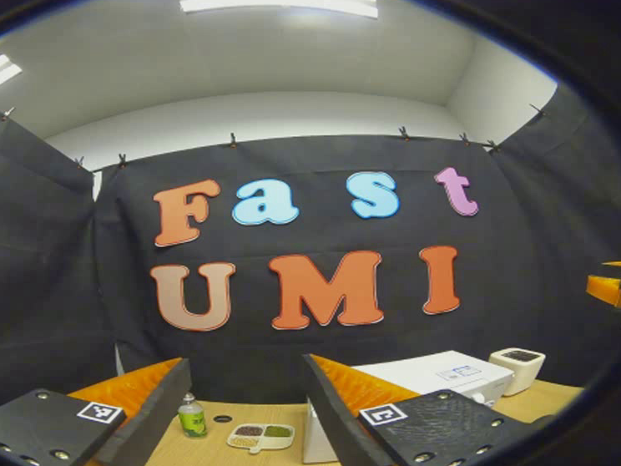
Depth check: which is nearer the camera, the point at (404, 344) or the point at (138, 398)? -> The point at (138, 398)
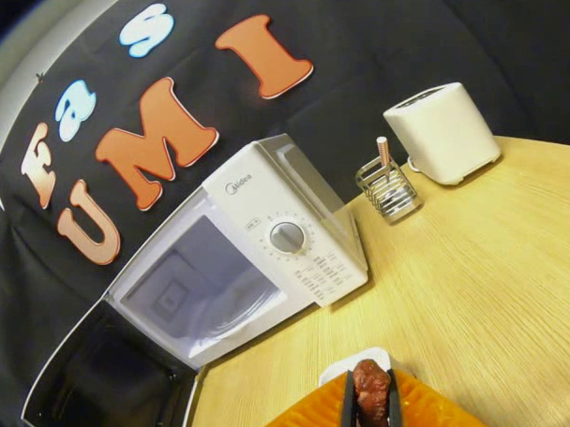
Depth check: which is nearer the camera, the food at pixel (371, 420) or the white toaster at pixel (442, 131)? -> The food
